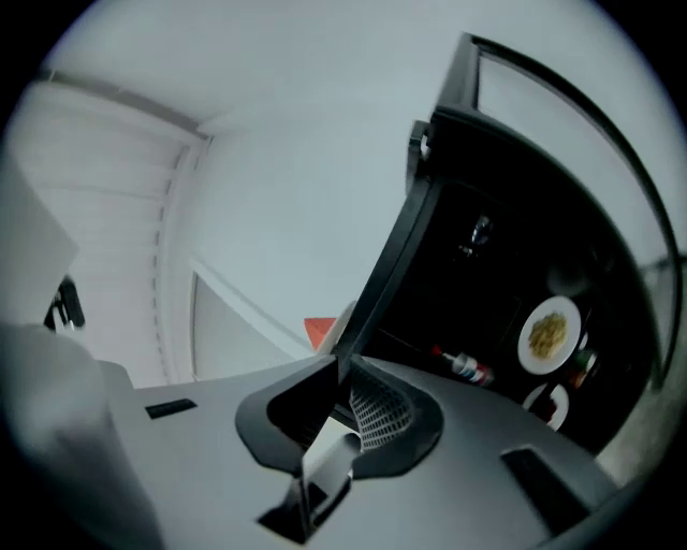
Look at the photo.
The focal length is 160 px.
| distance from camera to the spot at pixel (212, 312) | 104.5 centimeters |
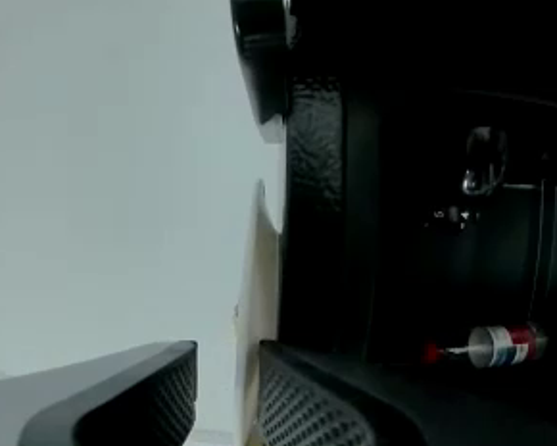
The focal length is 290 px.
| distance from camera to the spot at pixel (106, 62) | 41.9 centimeters |
